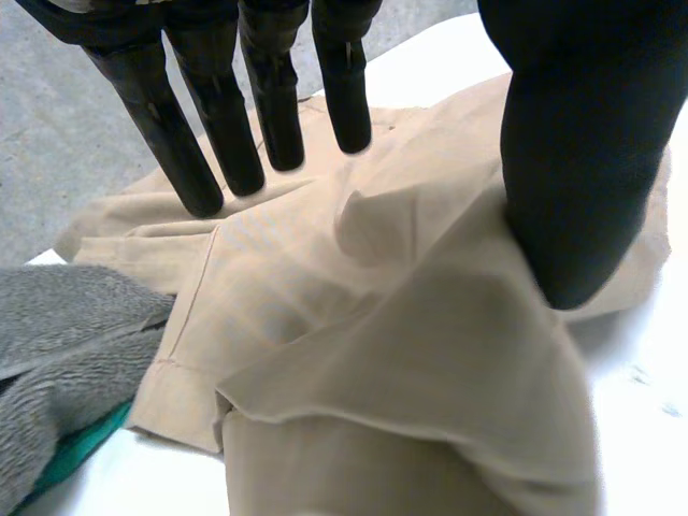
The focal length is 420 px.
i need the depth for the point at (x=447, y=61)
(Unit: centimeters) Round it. 62 centimeters
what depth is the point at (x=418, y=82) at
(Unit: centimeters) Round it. 59 centimeters
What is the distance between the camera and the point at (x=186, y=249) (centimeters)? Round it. 29 centimeters
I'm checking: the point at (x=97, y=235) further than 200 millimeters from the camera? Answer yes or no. yes
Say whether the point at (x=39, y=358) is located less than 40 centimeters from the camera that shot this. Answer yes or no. yes
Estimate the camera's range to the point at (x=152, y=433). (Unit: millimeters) 216 millimeters
